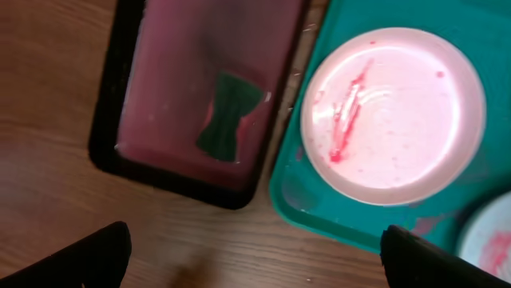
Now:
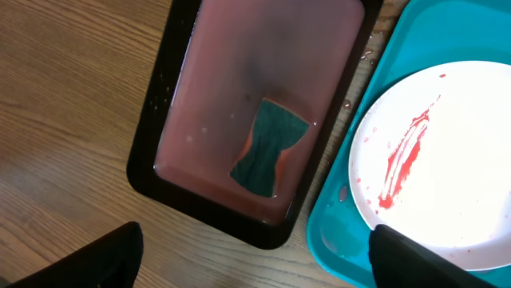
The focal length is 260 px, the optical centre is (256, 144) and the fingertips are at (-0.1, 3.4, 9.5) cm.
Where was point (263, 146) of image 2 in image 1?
[223, 115]
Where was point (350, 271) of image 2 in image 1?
[312, 222]
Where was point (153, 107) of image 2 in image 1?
[110, 88]
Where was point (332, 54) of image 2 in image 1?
[279, 26]
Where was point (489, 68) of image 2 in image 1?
[408, 34]
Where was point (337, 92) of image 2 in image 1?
[286, 61]
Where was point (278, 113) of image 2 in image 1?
[235, 83]
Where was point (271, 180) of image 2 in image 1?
[234, 146]
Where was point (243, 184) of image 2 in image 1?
[208, 153]
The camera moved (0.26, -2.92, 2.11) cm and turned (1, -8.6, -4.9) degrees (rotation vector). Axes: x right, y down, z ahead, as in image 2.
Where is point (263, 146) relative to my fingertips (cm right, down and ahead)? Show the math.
In image 1: (223, 115)
Lens distortion: small
With the camera's turn undone = (223, 115) rotated by (-1, 8.6, 4.9) degrees = (265, 119)
Shift in y = 119 - 146 = -27 px
Pixels from centre = 119 - 144 = -25 px
Depth = (focal length * move down - pixels from centre * move ahead) / shift = (260 * (-2.92) - (-25) * 2.11) / (-27) = (-759.2 - (-52.75)) / (-27) = -706.45 / (-27) = 26.2 cm
Right of the camera = (x - centre x) * depth / focal length = (263 - 256) * 26.2 / 260 = 0.7 cm
Down from the camera = (y - centre y) * depth / focal length = (146 - 144) * 26.2 / 260 = 0.2 cm
Offset = (right, down, depth) - fingertips = (0.7, 0.2, 26.2) - (-0.1, 3.4, 9.5) = (0.8, -3.2, 16.7) cm
Is that point where the fingertips would close? no
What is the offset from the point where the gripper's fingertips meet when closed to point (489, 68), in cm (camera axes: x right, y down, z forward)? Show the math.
In image 1: (408, 34)
Lens distortion: small
With the camera's turn undone = (408, 34) rotated by (-1, 8.6, 4.9) degrees = (475, 44)
Shift in y = 44 - 68 = -24 px
Pixels from centre = 44 - 144 = -100 px
Depth = (focal length * move down - pixels from centre * move ahead) / shift = (260 * (-2.92) - (-100) * 2.11) / (-24) = (-759.2 - (-211)) / (-24) = -548.2 / (-24) = 22.8 cm
Right of the camera: about 20.7 cm
Down from the camera: about -6.8 cm
Offset = (right, down, depth) - fingertips = (20.7, -6.8, 22.8) - (-0.1, 3.4, 9.5) = (20.8, -10.2, 13.3) cm
Is that point where the fingertips would close? no
